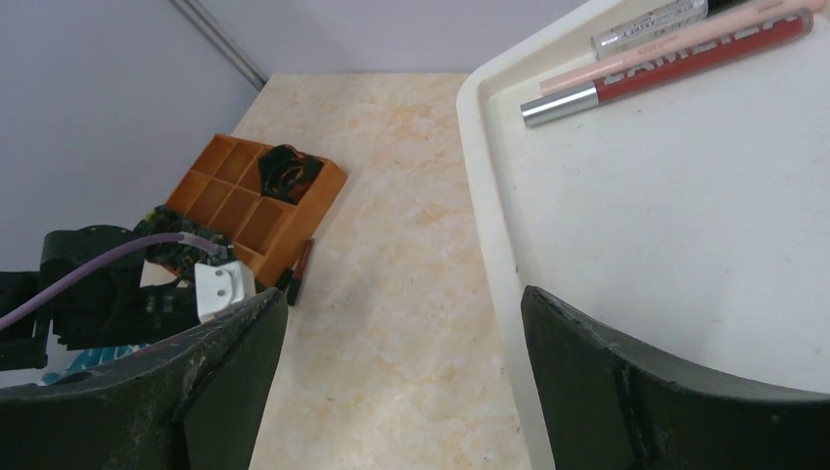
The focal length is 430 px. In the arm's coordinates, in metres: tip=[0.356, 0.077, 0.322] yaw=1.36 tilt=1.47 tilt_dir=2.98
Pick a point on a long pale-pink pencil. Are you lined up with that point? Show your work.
Long pale-pink pencil: at (713, 28)
Where the gripper would land, going straight down: (463, 353)
Offset right in the picture ≈ 0.149 m
Offset up in the picture ≈ 0.140 m
Picture right, in the arm's axes = (cos(yaw), sin(yaw)) = (cos(1.36), sin(1.36)) = (0.209, 0.978)
Picture up, in the arm's axes = (-sin(yaw), cos(yaw)) = (-0.978, 0.209)
Move = offset right * picture right + offset up * picture up = 0.149 * (0.209, 0.978) + 0.140 * (-0.978, 0.209) = (-0.106, 0.175) m
Goal = tip + move = (0.356, 0.077) + (-0.106, 0.175) = (0.250, 0.252) m
Length of the move = sqrt((-0.106)^2 + 0.175^2) = 0.205 m
Lined up (within 0.02 m)? 0.205 >= 0.02, so no
